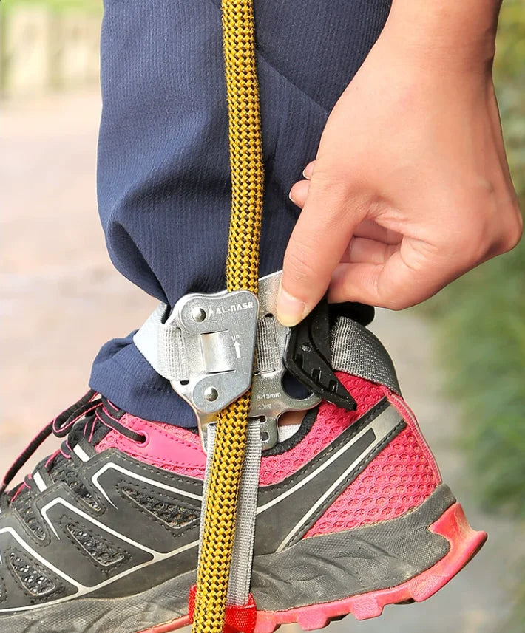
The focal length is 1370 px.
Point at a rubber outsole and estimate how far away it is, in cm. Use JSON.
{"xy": [380, 597], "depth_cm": 53.7}
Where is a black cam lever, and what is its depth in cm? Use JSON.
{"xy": [316, 358], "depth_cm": 52.3}
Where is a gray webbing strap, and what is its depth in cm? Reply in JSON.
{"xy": [268, 352], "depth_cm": 52.2}
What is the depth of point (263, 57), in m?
0.497
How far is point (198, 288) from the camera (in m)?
0.515
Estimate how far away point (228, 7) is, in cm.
48.6
